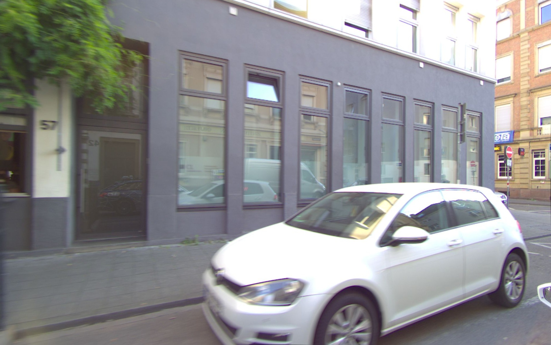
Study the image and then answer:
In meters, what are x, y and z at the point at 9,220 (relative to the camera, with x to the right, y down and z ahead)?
(-4.44, 0.73, 4.67)

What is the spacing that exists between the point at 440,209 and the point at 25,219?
6.17m

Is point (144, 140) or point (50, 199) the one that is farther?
point (144, 140)

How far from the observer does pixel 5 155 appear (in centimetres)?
1131

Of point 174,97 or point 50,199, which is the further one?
point 174,97

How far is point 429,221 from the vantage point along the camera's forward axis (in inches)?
129

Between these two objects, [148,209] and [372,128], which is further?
[372,128]

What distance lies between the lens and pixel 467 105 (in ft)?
34.8

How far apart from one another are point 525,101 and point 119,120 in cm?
2810

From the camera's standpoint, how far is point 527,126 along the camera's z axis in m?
21.9

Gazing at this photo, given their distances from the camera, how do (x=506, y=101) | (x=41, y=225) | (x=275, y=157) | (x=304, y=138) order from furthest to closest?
(x=506, y=101)
(x=304, y=138)
(x=275, y=157)
(x=41, y=225)

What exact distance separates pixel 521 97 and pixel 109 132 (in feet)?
93.1

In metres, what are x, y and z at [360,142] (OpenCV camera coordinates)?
(2.50, -0.92, 8.57)

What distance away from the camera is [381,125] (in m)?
9.42

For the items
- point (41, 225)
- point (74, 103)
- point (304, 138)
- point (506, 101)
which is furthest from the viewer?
point (506, 101)

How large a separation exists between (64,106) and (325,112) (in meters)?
5.66

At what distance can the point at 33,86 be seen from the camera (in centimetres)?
433

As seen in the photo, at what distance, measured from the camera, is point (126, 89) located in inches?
227

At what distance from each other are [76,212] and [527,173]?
2849 centimetres

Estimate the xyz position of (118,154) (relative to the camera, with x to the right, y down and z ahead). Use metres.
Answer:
(-3.25, -0.40, 5.78)

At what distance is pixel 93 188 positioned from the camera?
18.4 feet

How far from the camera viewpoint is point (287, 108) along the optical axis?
6967 mm

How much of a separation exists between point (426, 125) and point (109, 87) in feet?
30.0
